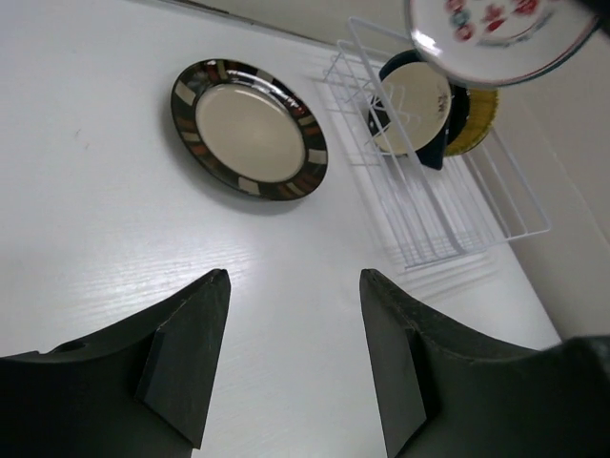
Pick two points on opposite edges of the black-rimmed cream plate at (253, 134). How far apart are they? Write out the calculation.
Real span ≈ 21.9 cm
Edges: (182, 72), (315, 188)
Span in the image = √((315 − 182)² + (188 − 72)²) = 176 px
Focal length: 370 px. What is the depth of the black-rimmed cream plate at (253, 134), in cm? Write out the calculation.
Depth = focal length × real span / span in the image = 370 × 21.9 / 176 = 46.0 cm
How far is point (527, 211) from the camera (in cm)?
79.0
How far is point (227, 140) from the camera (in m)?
0.469
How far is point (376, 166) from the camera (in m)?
0.641
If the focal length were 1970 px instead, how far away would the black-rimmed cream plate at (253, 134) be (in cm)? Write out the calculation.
Depth = focal length × real span / span in the image = 1970 × 21.9 / 176 = 245.1 cm
